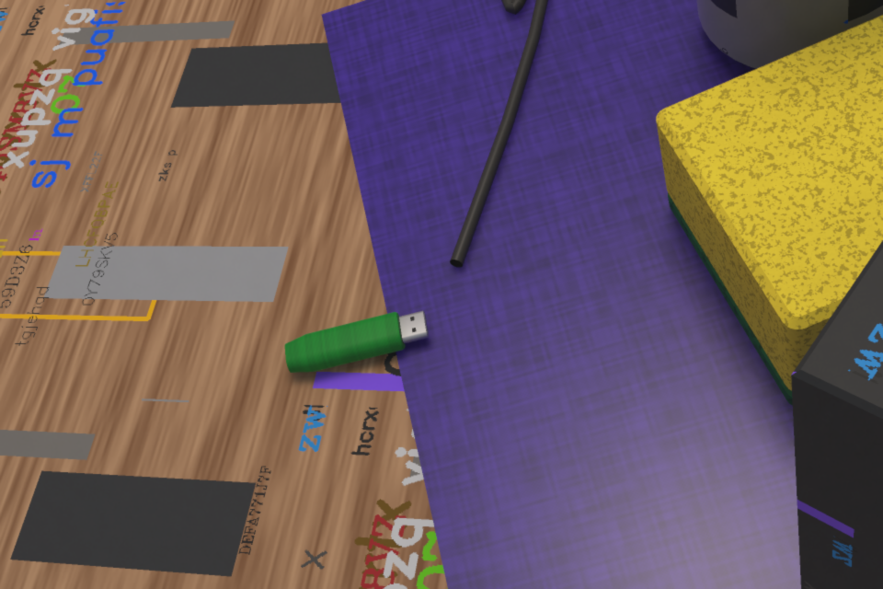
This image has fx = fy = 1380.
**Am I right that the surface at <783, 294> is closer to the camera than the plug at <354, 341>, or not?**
Yes.

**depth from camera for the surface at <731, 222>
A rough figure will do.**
~317 millimetres.

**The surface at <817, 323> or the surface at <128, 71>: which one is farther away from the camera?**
The surface at <128, 71>.

